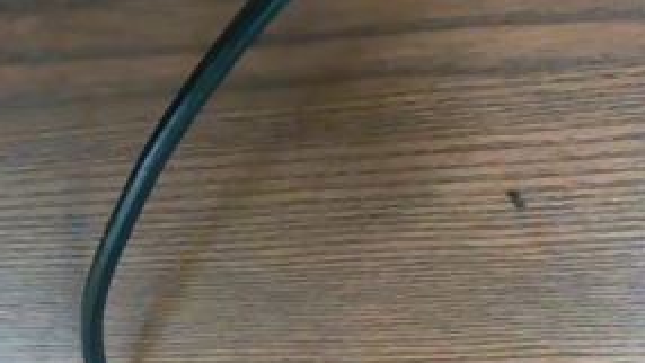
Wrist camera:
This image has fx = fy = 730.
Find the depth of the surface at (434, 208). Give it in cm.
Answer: 15.6 centimeters.
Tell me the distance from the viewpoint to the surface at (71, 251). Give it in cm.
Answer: 17.5 centimeters.
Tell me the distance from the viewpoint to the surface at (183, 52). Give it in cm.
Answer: 16.2 centimeters.
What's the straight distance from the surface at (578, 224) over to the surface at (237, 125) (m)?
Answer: 0.076 meters.
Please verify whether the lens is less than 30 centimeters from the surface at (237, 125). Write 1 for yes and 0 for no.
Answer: 1
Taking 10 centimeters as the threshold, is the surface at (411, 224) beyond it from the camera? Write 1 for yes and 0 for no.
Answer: 1
